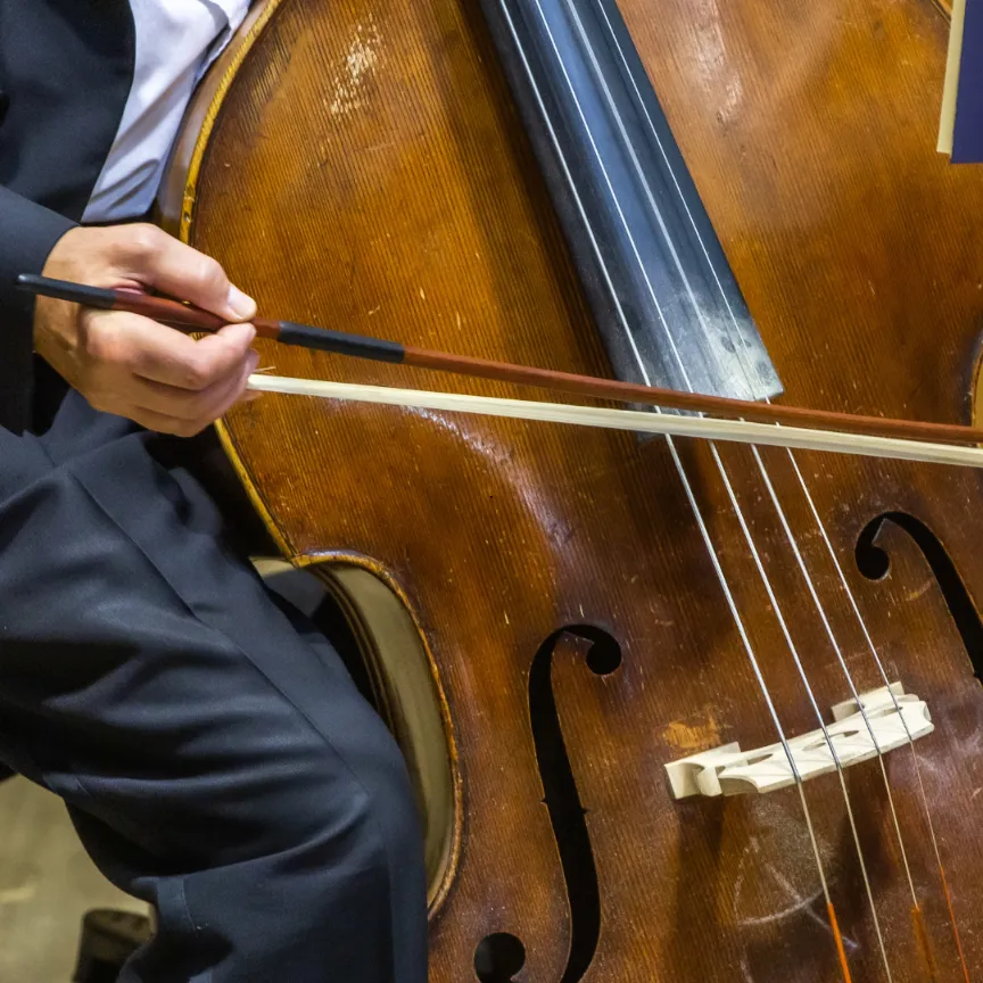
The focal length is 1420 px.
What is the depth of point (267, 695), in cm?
77.1
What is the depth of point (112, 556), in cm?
76.4
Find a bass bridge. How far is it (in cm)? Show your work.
Pixel: (807, 749)
Endpoints: (672, 790), (927, 710)
Size in the image = sqrt((927 - 672)^2 + (790 - 710)^2) = 267 px
True size ≈ 15.0 cm
Distance = focal length * true size / size in the image = 1420 * 15.0 / 267 = 79.8 cm
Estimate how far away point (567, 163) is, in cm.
81.5
